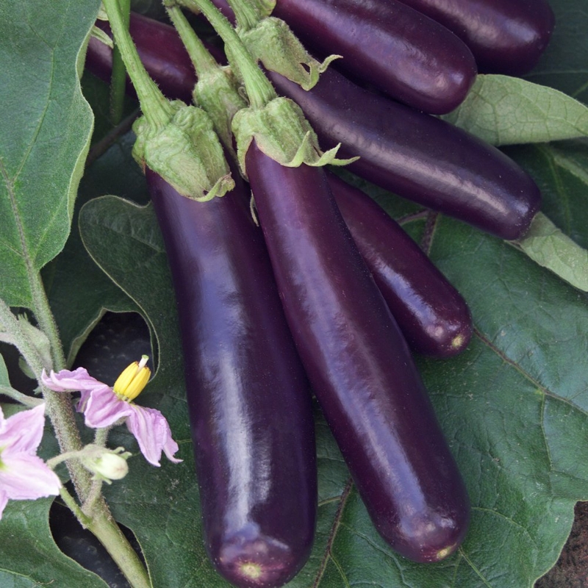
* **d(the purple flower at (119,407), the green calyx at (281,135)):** 9.3 centimeters
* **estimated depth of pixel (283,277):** 34.6 centimeters
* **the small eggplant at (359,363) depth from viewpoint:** 34.0 centimeters
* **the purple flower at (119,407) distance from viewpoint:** 34.7 centimeters
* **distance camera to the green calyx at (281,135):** 35.1 centimeters
